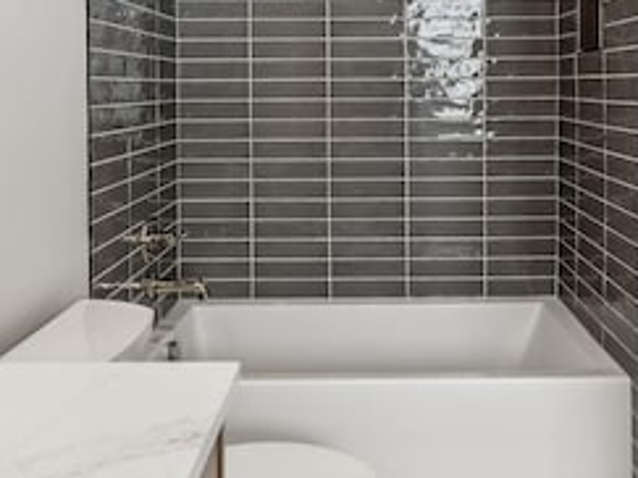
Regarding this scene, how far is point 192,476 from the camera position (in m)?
0.89

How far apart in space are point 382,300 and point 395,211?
0.31m

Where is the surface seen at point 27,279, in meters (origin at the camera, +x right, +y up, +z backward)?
(-0.57, -0.07, -1.90)

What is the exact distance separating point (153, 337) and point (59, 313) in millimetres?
723

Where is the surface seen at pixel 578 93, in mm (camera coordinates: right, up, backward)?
(811, 454, -2865)

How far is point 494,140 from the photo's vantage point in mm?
3206

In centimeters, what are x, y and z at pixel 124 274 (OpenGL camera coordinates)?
(-51, -9, -259)

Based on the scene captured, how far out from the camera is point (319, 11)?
3163 millimetres

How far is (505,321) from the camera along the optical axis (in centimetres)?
324

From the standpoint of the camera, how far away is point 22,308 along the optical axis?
1.88 m

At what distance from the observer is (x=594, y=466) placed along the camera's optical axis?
2490 millimetres

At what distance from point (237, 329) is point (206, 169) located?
0.55 m

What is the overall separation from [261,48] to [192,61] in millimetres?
237

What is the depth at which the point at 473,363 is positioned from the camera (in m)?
3.26

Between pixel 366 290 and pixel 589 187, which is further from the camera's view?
pixel 366 290

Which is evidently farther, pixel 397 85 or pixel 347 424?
pixel 397 85

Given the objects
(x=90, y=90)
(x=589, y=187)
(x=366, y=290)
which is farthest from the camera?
(x=366, y=290)

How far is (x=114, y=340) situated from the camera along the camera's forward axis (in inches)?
71.0

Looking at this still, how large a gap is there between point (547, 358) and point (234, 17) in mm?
1532

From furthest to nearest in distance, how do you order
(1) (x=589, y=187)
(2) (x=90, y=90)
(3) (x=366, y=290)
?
(3) (x=366, y=290), (1) (x=589, y=187), (2) (x=90, y=90)

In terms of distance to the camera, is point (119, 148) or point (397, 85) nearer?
point (119, 148)

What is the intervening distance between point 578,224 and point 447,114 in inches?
23.2

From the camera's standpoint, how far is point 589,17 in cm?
271
